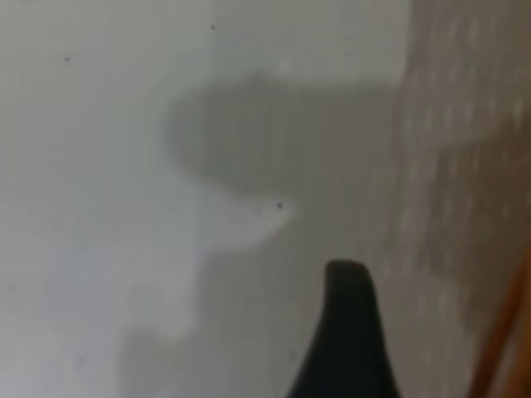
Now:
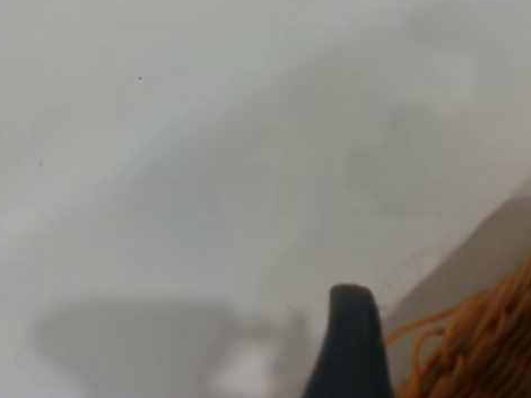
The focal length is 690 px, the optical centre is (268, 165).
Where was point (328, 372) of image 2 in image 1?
on the gripper
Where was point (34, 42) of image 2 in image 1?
out of view
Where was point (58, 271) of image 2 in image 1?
out of view
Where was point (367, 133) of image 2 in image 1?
out of view
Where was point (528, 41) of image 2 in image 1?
out of view
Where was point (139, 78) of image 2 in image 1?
out of view
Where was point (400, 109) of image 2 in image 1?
out of view
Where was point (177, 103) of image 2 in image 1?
out of view
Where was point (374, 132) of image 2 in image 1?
out of view
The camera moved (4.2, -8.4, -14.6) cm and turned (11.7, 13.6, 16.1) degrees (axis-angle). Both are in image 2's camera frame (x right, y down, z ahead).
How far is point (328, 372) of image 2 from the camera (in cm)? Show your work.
In image 1: it moves with the camera, so can't triangulate
Depth ≈ 9.5 cm
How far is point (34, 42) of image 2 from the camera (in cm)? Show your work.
In image 1: out of view, so can't triangulate
Depth ≈ 35.7 cm
